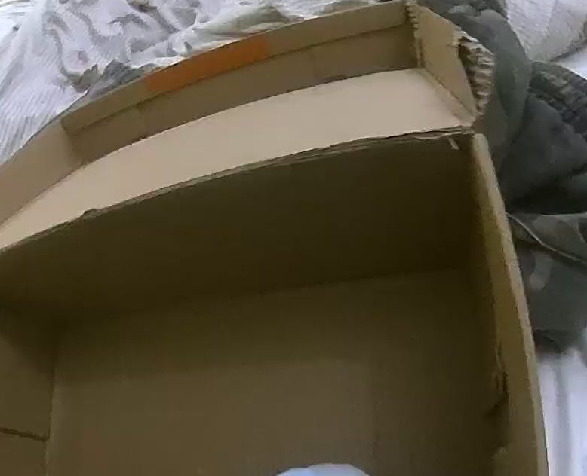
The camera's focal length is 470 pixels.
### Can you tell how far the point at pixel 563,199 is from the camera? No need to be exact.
around 209 mm

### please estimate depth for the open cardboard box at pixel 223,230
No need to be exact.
around 202 mm

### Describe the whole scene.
A brown box with its lid folded back takes up most of the view, and a rounded white shape shows at the bottom edge. Around it are rumpled pale patterned fabric and a heap of dark grey cloth on the right. An orange patch is visible on the lid.

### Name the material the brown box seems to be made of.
Corrugated cardboard

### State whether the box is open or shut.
The box is open, with its lid folded back.

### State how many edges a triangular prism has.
A triangular prism has nine edges.

